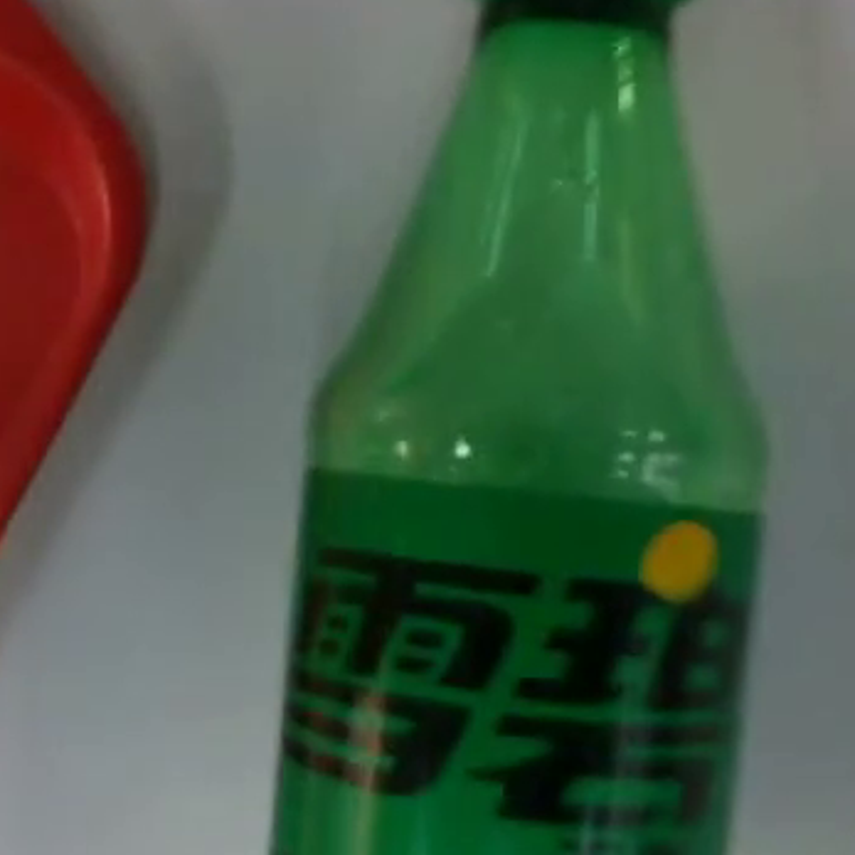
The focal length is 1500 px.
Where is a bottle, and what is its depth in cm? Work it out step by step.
Pixel: (538, 484)
Edge pixels: (302, 542), (751, 586)
Apparent size = √((751 - 302)² + (586 - 542)²) = 451 px
True size ≈ 5.7 cm
Distance from the camera = focal length × true size / apparent size = 1500 × 5.7 / 451 = 19.0 cm
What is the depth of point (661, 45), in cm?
19.5
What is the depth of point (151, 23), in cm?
24.4
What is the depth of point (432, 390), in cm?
18.7
